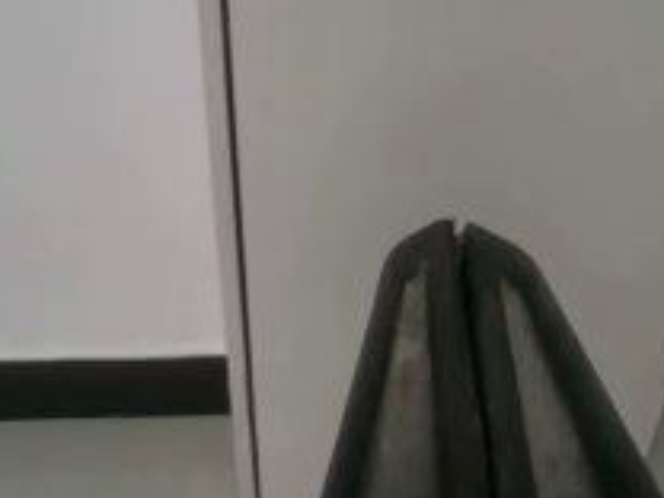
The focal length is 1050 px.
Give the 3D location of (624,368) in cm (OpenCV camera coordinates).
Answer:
(18.1, 7.5, 64.2)

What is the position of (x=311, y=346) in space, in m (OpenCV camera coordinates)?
(-0.012, 0.057, 0.603)

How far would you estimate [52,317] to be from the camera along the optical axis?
99.8 centimetres

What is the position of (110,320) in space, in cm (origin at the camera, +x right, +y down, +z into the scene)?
(-21.2, 6.9, 100.4)

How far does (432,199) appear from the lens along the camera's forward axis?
549mm

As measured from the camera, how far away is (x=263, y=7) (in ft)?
1.554

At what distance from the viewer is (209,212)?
93.3 centimetres

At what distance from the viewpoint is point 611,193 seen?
0.558 meters

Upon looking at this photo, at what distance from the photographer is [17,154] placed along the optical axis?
2.909 ft

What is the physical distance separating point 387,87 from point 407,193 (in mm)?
64

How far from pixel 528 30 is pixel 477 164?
0.076 meters

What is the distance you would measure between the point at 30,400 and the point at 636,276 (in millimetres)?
669

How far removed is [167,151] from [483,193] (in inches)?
16.16

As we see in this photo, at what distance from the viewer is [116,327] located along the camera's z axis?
1.010 m

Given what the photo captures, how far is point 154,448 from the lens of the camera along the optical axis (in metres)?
1.037

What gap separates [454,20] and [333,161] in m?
0.092

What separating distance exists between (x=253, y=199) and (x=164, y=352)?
1.742ft

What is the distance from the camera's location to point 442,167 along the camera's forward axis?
21.13 inches
